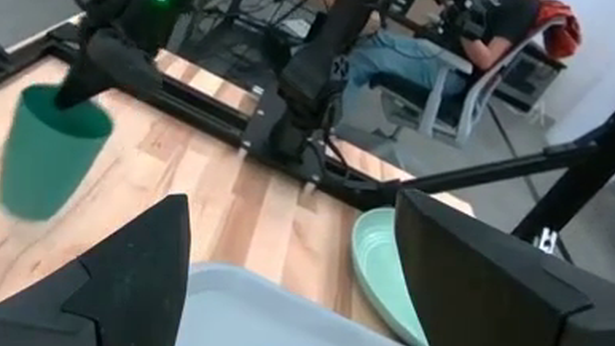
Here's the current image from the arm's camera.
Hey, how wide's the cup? To grasp the cup, the gripper must open about 2.7 in.
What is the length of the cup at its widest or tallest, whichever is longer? The estimated length of the cup is 4.1 in.
